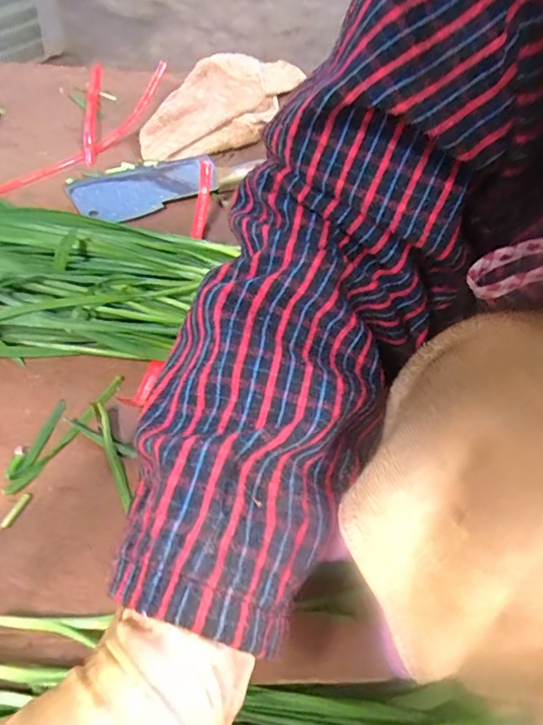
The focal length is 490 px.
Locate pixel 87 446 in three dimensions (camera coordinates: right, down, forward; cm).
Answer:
(-13.6, 6.2, 36.4)

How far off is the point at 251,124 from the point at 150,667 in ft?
2.09

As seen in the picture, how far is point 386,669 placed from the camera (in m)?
0.29

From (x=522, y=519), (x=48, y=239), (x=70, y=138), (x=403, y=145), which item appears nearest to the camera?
(x=522, y=519)

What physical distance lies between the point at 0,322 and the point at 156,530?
0.29m

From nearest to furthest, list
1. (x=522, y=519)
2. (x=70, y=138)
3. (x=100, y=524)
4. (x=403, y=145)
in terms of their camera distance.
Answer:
(x=522, y=519), (x=403, y=145), (x=100, y=524), (x=70, y=138)

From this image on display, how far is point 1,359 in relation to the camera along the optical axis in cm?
40.3

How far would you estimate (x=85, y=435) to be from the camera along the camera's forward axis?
370 mm

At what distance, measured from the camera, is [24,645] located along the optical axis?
284 mm

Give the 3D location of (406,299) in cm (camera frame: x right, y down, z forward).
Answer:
(7.6, -3.5, 27.7)

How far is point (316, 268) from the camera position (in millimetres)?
224

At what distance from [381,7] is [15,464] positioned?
1.132ft

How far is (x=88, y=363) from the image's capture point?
0.41 metres

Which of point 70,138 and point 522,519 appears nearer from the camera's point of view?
point 522,519

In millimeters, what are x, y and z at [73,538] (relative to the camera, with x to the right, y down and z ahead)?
(-130, 115, 323)

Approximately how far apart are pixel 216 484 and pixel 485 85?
0.19 meters

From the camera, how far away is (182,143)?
0.60 m

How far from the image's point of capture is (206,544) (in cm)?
16.9

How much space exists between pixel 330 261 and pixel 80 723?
19.1 centimetres

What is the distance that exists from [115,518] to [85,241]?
0.23 meters

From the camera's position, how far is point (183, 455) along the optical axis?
0.18 metres

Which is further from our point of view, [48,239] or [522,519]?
[48,239]

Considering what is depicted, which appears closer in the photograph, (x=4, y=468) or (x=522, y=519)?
(x=522, y=519)
